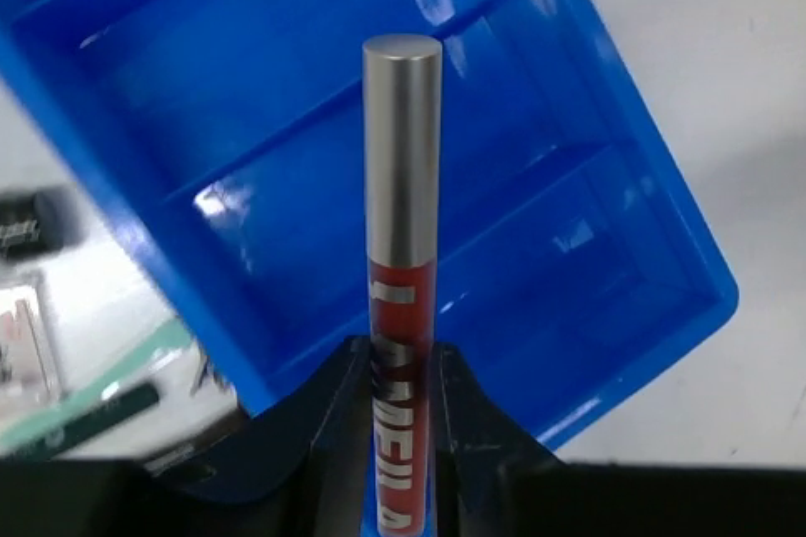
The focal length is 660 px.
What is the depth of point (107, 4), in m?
0.266
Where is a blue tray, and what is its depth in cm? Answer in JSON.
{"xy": [177, 24], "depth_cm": 29.6}
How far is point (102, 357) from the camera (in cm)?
31.4
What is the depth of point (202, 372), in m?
0.324
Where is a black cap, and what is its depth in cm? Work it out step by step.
Pixel: (20, 224)
Edge pixels: (14, 194), (29, 257)
Apparent size = sqrt((29 - 14)^2 + (257 - 194)^2) = 65 px
Real size: about 2.7 cm
Depth = focal length * real size / apparent size = 660 * 2.7 / 65 = 27.4 cm
